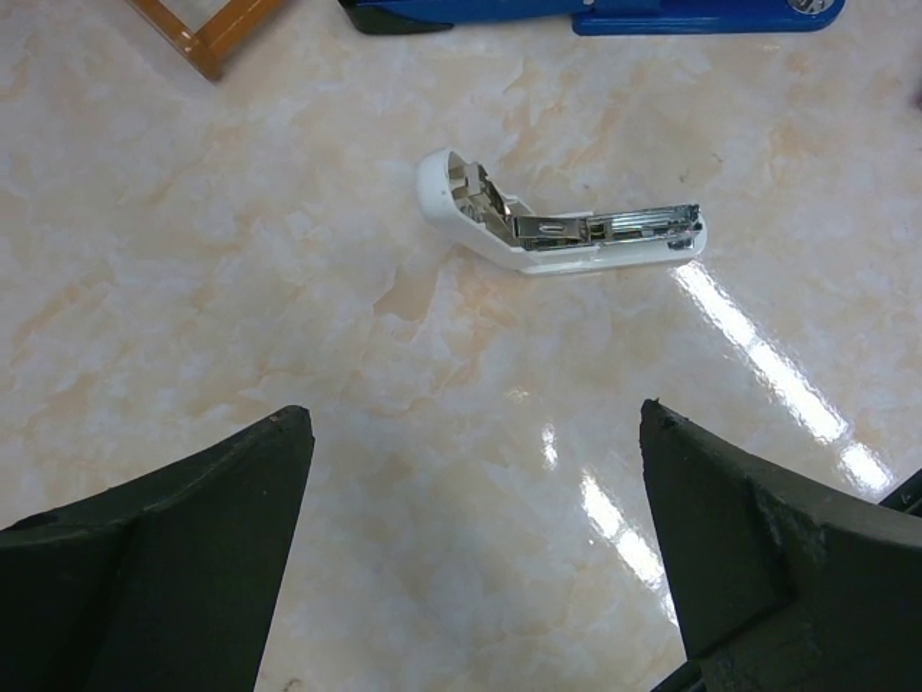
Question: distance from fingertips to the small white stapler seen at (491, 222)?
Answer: 12.2 cm.

